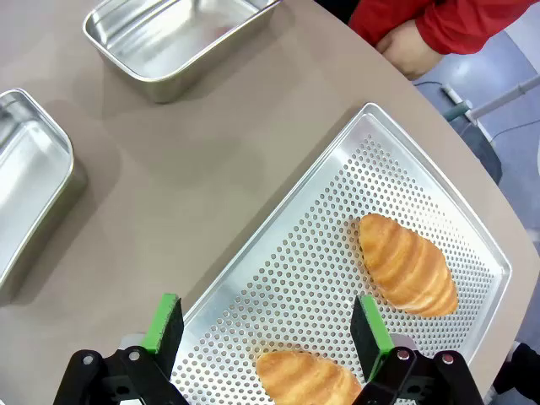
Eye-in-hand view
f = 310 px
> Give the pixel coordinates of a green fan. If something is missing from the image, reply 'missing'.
missing
> Given 22 cm, is point [289, 24] nearer the camera than that? Reply YES or NO.
NO
> dist point [522, 268] to the tray at [278, 252]? If something is missing from the image, reply 'missing'.
38.4 cm
> How far off is the container at [173, 37] from whoever took this picture? If something is missing from the image, reply 'missing'.
27.8 cm
